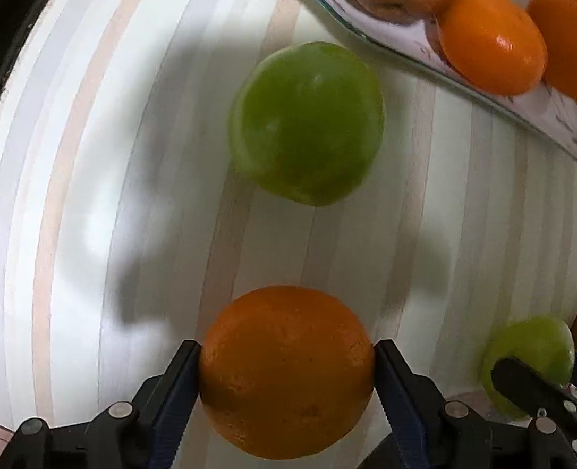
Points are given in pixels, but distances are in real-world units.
Prompt: how far is it the point at (x=481, y=302) to the point at (x=263, y=427)
A rough figure will do.
Response: Somewhere around 14 centimeters.

Prompt: I want to know how far the point at (x=219, y=218) is from the point at (x=244, y=389). A rough figure will do.
Response: They're about 7 centimeters apart.

Prompt: How far is the point at (x=378, y=415) located from the point at (x=281, y=222)? A rough figure will do.
Response: It's about 11 centimeters.

Prompt: For this image, determine the depth of the point at (x=219, y=218). A rough figure will do.
Response: About 13 centimeters from the camera.

Prompt: Distance from camera: which is greater, the point at (x=281, y=222) or the point at (x=301, y=134)?
Response: Looks like the point at (x=281, y=222).

